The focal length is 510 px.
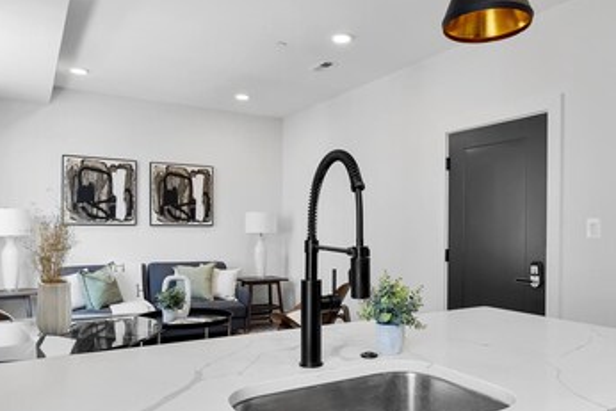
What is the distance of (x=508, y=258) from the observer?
134 inches

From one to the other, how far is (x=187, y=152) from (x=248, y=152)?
743mm

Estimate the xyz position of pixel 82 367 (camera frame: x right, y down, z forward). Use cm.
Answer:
(-52, 38, 119)

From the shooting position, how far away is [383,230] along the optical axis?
183 inches

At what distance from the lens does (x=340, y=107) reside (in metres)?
5.40

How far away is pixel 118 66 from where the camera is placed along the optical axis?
4.64 metres

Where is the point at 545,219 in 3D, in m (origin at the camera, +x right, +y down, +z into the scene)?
(1.54, 0.09, 3.16)

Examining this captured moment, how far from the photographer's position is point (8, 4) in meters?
3.01

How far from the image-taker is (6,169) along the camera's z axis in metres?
5.17

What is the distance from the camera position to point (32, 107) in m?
5.32

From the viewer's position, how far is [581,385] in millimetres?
1010

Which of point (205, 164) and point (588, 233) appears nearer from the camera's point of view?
point (588, 233)

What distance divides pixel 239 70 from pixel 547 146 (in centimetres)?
274

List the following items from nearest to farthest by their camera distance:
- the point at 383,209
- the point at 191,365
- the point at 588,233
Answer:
the point at 191,365 → the point at 588,233 → the point at 383,209

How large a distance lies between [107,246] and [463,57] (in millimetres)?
3990

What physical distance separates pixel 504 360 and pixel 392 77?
376cm

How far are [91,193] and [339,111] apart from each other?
2.72 meters

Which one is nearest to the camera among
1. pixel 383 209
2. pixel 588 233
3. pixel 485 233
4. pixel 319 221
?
pixel 588 233

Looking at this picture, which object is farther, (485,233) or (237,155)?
(237,155)

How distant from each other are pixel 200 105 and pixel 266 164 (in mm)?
1054

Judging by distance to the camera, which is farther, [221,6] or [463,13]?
[221,6]

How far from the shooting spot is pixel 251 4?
334cm

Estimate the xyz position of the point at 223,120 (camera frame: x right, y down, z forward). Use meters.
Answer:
(-0.99, -1.01, 6.23)
